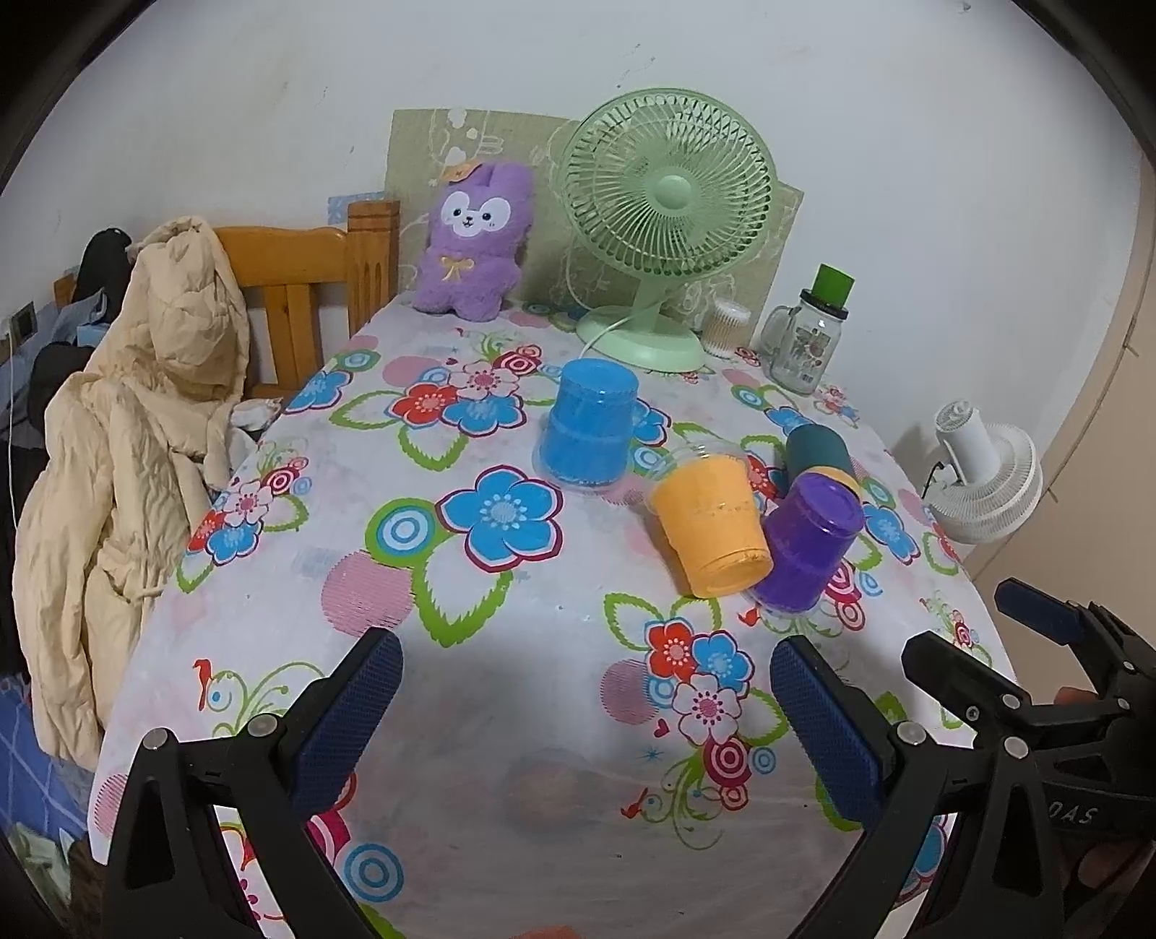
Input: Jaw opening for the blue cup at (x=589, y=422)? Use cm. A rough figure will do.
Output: 6 centimetres
